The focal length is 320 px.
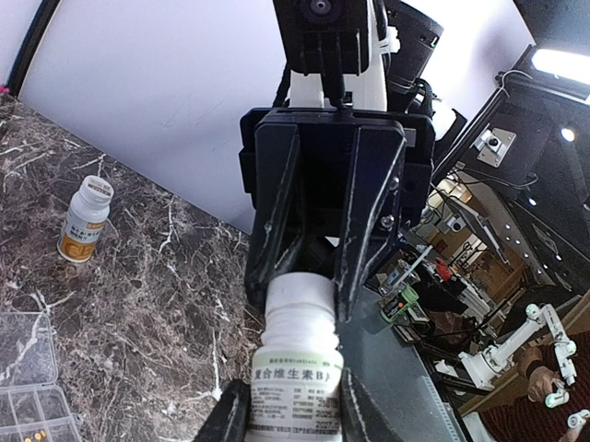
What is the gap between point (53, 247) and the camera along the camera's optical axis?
1.064 feet

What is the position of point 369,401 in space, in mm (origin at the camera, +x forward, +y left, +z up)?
(73, -22, -48)

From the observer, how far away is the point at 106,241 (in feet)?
1.33

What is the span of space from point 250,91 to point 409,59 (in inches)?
19.88

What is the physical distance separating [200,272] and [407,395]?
50.4 centimetres

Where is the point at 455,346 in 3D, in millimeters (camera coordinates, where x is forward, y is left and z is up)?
(3176, -1990, -1462)

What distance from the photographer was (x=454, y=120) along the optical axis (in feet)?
1.43

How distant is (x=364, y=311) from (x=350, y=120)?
72.7 centimetres

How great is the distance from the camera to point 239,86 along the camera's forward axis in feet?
2.03

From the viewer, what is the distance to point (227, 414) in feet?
0.23

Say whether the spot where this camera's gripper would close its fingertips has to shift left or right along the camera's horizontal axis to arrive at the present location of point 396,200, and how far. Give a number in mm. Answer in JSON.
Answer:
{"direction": "right", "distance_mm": 49}

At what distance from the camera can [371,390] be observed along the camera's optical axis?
521 millimetres

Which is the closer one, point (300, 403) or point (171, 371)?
point (300, 403)

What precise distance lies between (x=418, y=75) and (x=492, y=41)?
0.72 meters

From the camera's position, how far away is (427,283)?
127.70 inches

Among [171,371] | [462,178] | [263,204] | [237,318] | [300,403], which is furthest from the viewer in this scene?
[462,178]

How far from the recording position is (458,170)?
84.3 cm

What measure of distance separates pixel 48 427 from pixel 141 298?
0.21 m

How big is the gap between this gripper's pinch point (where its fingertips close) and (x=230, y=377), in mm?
320

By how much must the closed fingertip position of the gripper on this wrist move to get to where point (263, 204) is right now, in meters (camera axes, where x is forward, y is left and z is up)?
(0.025, 0.011, 0.061)

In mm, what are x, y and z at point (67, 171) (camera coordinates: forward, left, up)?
(445, 373, 87)

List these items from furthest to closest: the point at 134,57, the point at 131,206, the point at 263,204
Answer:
1. the point at 134,57
2. the point at 131,206
3. the point at 263,204

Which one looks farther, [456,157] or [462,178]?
[462,178]

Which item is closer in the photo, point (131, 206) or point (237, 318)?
point (237, 318)

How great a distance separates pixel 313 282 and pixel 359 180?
0.139 ft

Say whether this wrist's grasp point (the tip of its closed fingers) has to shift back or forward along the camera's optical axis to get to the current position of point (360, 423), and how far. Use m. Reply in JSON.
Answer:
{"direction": "back", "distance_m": 0.028}

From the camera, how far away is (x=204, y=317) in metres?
0.43
